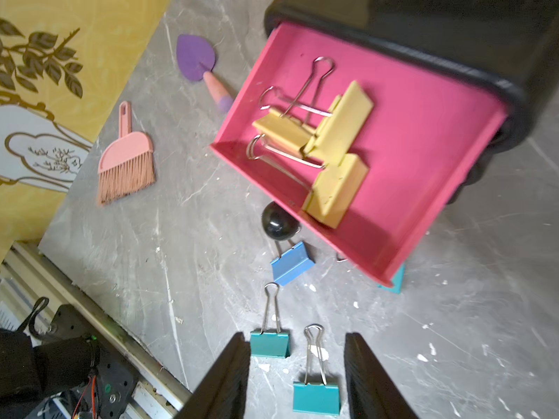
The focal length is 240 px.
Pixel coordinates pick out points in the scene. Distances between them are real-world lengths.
Q: distance between the spot at pixel x=139, y=63 and the spot at pixel x=289, y=227? A rough figure will do. 0.54 m
please estimate depth for the spot at pixel x=139, y=63
A rough figure will do. 0.51 m
Give me the range from the camera to the spot at pixel x=31, y=119. A rough figure will do. 0.47 m
Say how far the spot at pixel x=117, y=113 is from the spot at pixel x=31, y=119. A rough figure will do. 0.14 m
Would you say the spot at pixel x=117, y=113 or the spot at pixel x=476, y=240 is farther from the camera? the spot at pixel x=117, y=113
Which lies at the greater depth: the spot at pixel x=342, y=104 or the spot at pixel x=262, y=118? the spot at pixel x=262, y=118
